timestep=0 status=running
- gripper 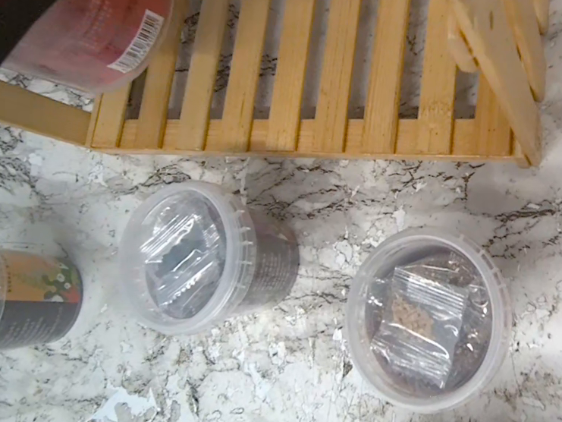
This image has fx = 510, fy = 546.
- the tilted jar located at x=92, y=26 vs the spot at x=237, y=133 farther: The spot at x=237, y=133
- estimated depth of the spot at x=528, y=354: 234 mm
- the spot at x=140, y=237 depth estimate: 290 mm
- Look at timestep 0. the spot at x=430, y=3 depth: 266 mm
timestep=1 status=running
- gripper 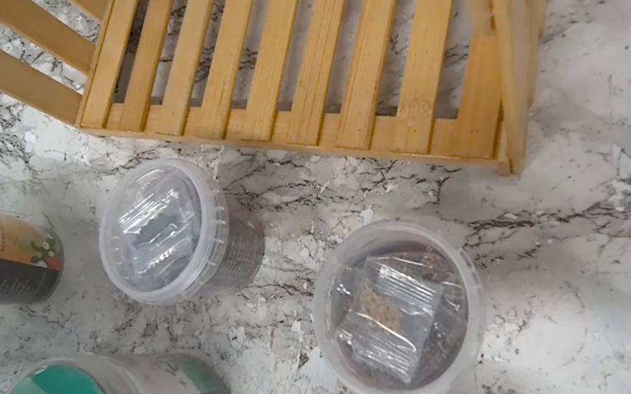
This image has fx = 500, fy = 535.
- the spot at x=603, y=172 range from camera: 235 mm
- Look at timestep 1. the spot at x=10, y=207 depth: 388 mm
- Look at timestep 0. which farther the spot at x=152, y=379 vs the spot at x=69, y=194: The spot at x=69, y=194
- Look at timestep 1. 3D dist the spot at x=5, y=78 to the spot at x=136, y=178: 115 mm
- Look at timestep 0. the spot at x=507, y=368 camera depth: 239 mm
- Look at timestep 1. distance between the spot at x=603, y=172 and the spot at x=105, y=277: 304 mm
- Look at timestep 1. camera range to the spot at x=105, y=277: 337 mm
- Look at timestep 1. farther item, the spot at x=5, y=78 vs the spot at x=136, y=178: The spot at x=5, y=78
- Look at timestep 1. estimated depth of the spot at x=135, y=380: 212 mm
